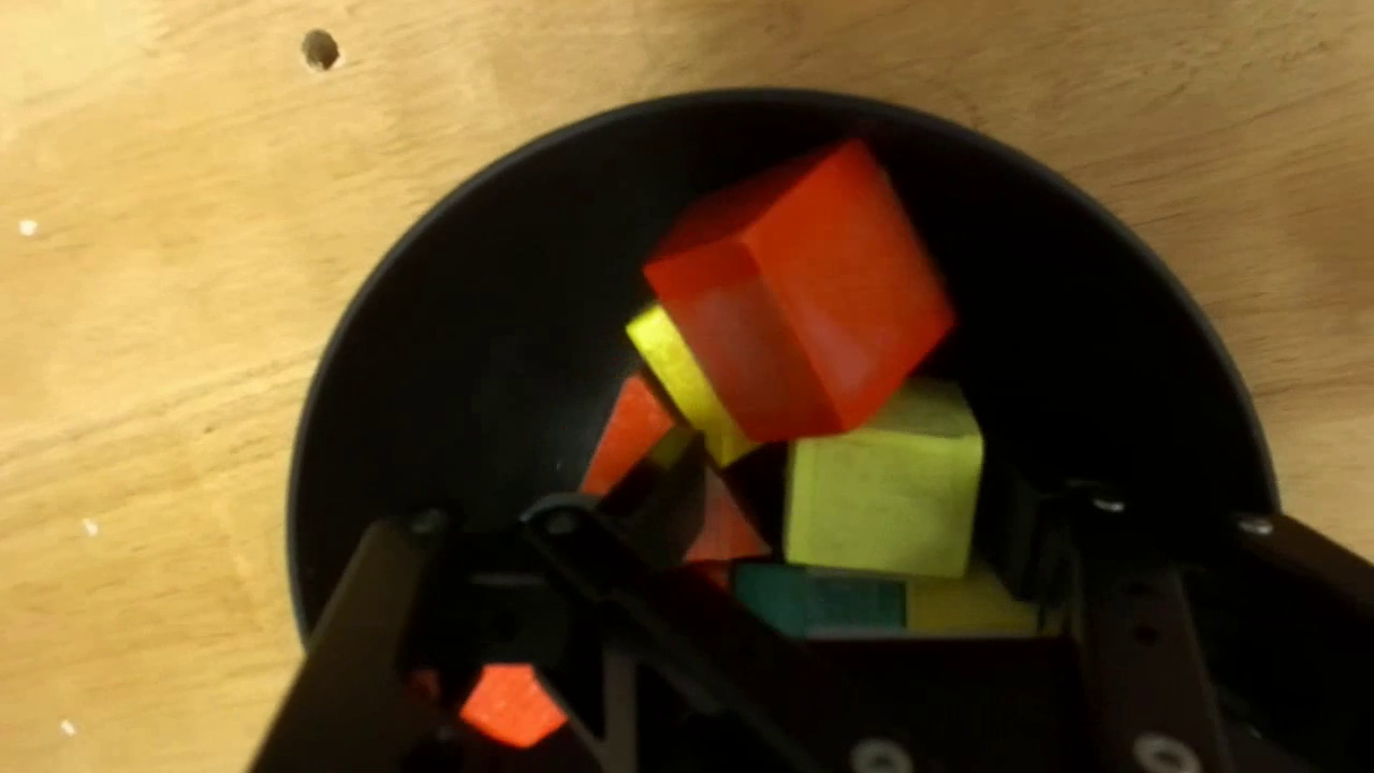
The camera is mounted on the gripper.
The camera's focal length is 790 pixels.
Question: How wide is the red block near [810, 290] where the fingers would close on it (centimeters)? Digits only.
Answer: 4.4

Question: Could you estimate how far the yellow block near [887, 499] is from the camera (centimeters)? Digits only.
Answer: 14.5

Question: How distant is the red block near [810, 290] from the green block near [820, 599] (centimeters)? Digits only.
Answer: 6.7

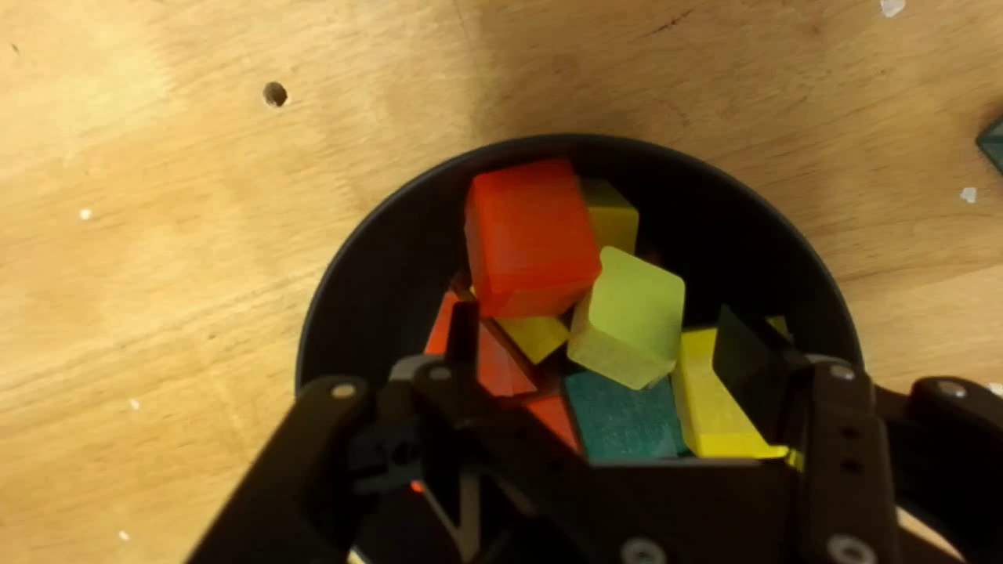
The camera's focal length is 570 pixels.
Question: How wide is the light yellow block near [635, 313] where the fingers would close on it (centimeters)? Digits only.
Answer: 3.2

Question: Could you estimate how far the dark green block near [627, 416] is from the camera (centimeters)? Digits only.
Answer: 20.8

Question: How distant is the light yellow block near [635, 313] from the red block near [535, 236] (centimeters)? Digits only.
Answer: 3.8

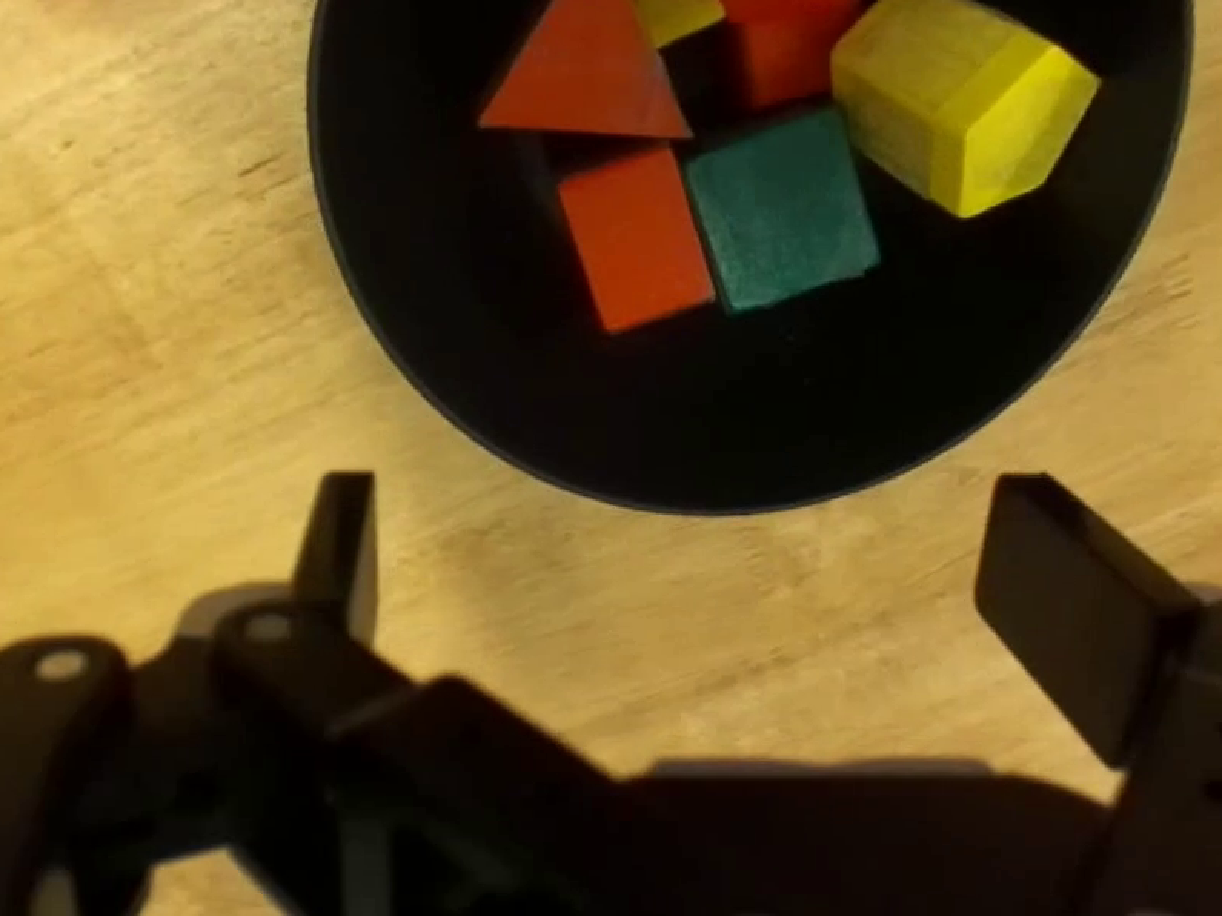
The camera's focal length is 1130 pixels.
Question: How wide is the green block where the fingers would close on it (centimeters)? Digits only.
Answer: 3.7

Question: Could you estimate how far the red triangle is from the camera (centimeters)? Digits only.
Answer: 23.8

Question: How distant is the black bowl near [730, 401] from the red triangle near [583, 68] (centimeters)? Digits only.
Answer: 9.2

